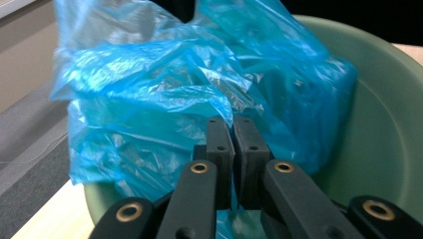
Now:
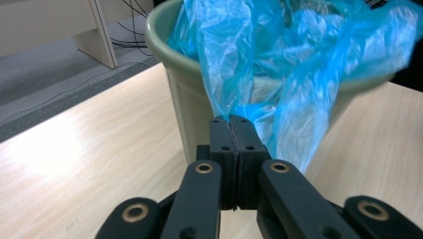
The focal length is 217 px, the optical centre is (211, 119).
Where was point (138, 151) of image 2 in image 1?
hidden
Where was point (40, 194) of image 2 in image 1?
out of view
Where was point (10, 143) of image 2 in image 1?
[33, 223]
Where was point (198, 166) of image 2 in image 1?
on the gripper
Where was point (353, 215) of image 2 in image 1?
on the gripper
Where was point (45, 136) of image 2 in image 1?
[63, 209]
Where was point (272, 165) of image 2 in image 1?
on the gripper
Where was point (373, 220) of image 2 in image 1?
on the gripper
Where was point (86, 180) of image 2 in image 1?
out of view
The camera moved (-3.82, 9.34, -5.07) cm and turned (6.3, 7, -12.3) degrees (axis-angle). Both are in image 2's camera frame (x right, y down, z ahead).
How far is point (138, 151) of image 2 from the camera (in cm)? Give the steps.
Match in image 1: hidden, so can't triangulate
Depth by eye: about 33.3 cm
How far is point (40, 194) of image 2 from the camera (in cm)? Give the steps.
Match in image 1: out of view, so can't triangulate
Depth by eye: about 27.9 cm
